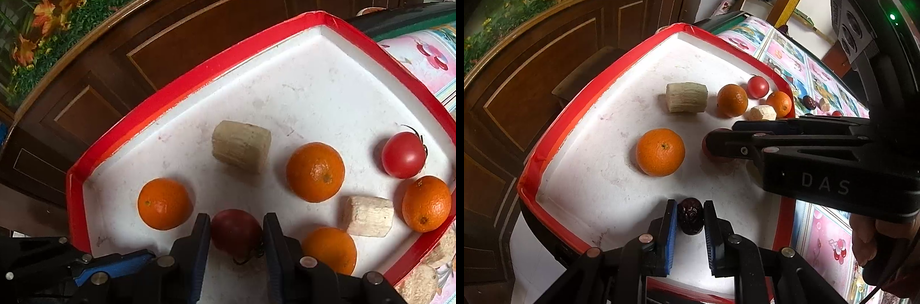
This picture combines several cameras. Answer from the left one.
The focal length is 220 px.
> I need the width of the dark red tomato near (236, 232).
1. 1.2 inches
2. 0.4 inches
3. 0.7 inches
1
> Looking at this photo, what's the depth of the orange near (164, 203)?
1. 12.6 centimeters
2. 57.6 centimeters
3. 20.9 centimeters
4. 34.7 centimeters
1
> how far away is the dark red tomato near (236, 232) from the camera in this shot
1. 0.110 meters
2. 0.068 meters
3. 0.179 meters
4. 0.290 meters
1
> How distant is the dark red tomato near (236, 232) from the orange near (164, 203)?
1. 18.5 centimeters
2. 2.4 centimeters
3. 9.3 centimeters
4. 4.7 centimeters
4
